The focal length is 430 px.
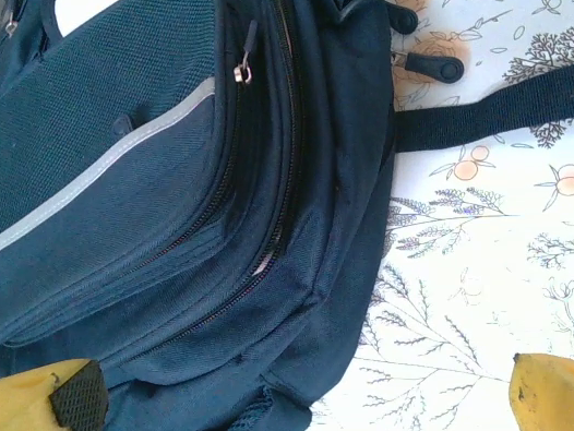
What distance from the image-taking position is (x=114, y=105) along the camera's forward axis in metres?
0.22

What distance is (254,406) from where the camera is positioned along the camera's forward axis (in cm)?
21.5

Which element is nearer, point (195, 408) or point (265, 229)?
point (265, 229)

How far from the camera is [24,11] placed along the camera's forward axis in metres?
0.28

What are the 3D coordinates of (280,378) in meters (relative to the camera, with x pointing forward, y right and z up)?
(0.210, -0.003, -0.080)

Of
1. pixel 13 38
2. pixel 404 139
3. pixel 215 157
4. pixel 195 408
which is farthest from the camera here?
pixel 13 38

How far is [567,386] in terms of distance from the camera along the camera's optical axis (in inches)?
2.87

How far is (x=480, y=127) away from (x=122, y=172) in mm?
178

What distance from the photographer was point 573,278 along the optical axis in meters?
0.19

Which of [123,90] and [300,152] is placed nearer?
[300,152]

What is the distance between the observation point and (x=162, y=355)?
7.53 inches

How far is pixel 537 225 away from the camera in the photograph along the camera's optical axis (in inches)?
7.87

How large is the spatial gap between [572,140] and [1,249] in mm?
307

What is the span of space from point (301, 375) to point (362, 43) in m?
0.17

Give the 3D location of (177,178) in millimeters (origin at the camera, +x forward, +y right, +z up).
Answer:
(179, -45, 15)

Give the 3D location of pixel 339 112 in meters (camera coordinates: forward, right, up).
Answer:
(0.192, 0.024, 0.046)

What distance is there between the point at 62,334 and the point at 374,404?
17.0cm

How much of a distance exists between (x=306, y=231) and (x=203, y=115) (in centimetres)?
6.4

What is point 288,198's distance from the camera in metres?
0.17

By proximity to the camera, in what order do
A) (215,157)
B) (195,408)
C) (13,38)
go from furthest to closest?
(13,38) → (195,408) → (215,157)

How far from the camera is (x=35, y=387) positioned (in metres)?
0.08

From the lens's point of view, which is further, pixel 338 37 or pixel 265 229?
pixel 338 37

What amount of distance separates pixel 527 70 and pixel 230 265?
17.6 centimetres
